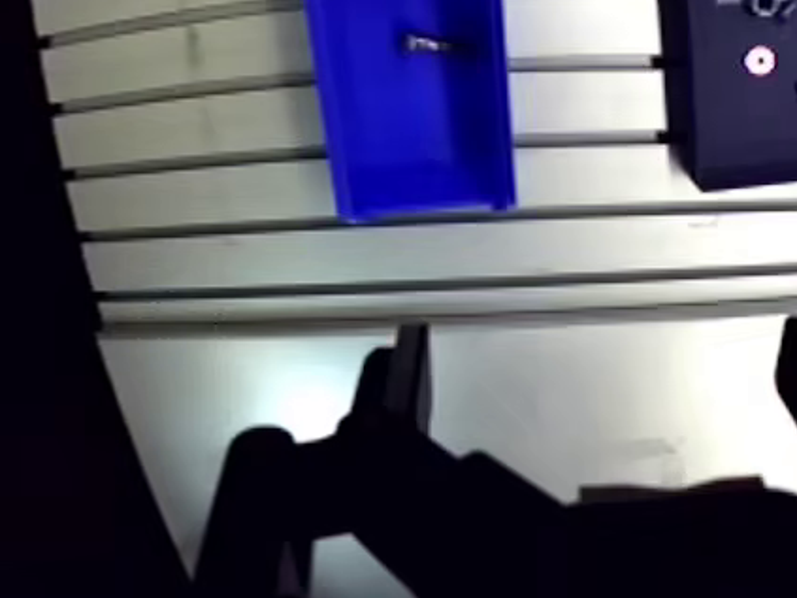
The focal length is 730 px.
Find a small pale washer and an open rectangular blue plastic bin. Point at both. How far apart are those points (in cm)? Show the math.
Small pale washer: at (754, 61), depth ≈ 42.9 cm
Open rectangular blue plastic bin: at (409, 176), depth ≈ 45.5 cm
Offset across the image ≈ 23.3 cm
Depth offset = 45.5 - 42.9 = 2.6 cm
Straight-line distance = √(offset across the image² + depth offset²) = √(23.3² + 2.6²) = 23.4 cm
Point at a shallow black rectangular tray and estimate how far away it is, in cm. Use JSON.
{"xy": [762, 138], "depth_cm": 45.2}
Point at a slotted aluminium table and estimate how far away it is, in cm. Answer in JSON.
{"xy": [534, 251], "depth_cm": 49.4}
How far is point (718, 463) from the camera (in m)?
0.560
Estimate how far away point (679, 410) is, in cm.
53.9
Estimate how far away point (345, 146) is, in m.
0.401
